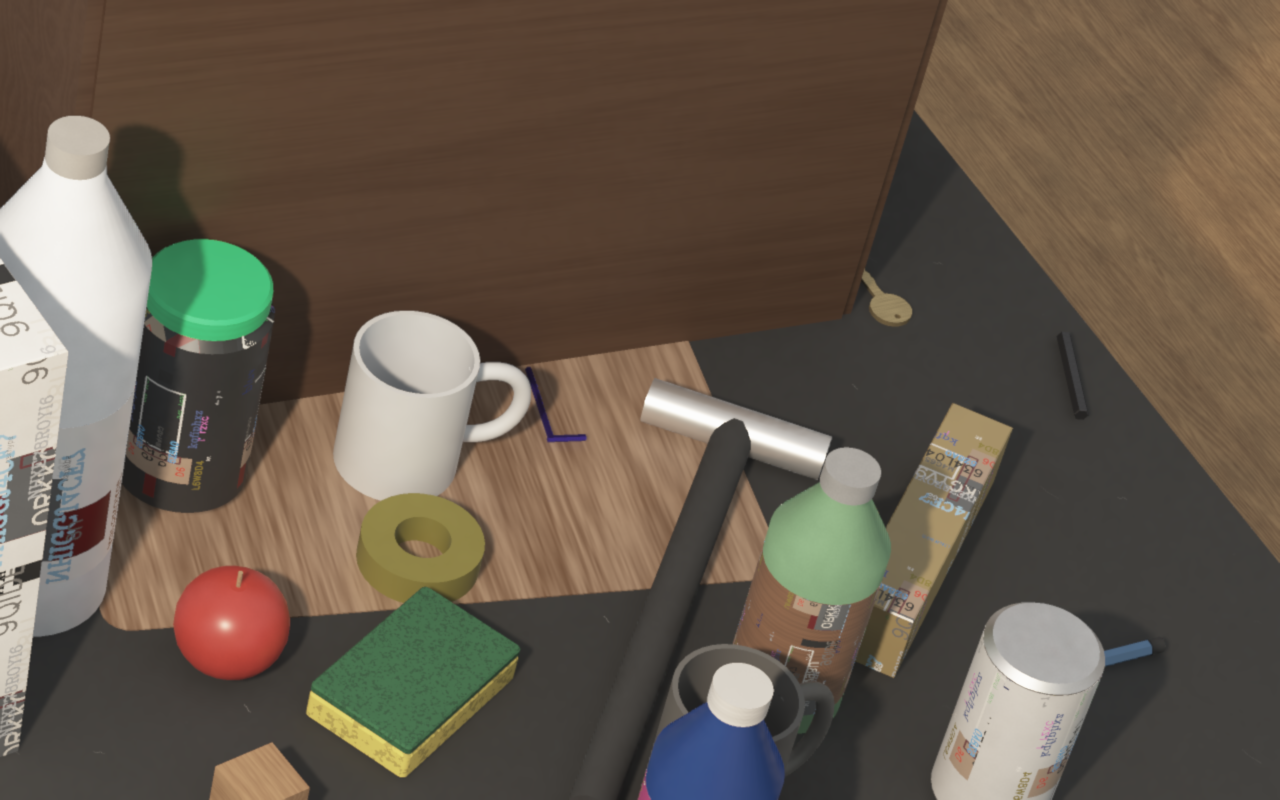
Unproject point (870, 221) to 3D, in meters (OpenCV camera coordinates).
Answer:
(0.139, -0.108, 2.296)

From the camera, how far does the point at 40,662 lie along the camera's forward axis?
2.02 meters

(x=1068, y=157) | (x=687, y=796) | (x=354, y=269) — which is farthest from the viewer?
(x=1068, y=157)

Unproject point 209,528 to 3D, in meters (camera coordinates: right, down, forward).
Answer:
(-0.239, 0.071, 2.111)

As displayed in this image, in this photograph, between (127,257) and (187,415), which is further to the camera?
(187,415)

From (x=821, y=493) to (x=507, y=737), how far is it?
0.22 m

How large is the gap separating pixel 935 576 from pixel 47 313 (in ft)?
1.78

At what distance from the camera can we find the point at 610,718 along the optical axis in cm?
203.2

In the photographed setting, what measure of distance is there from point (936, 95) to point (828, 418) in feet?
4.67

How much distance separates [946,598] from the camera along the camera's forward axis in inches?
86.05

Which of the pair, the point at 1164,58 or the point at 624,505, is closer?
the point at 624,505

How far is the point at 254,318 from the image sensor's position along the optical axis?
2.03m

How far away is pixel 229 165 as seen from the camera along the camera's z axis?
2050 millimetres

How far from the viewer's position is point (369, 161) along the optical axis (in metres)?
2.09

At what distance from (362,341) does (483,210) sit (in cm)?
10.2

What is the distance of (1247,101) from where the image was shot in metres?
3.75

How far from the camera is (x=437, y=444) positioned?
6.988 feet
